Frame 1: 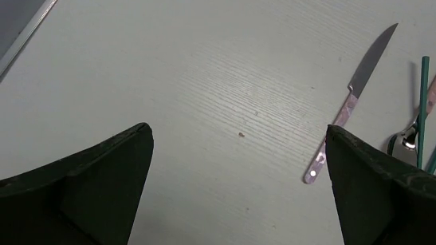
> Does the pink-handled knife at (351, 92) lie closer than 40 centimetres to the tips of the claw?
yep
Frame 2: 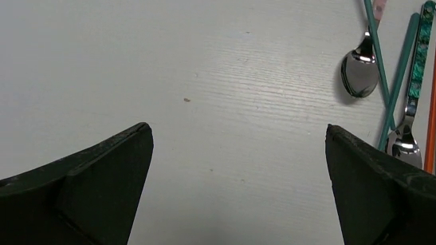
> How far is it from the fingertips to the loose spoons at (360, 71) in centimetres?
Around 21.3 centimetres, I'd say.
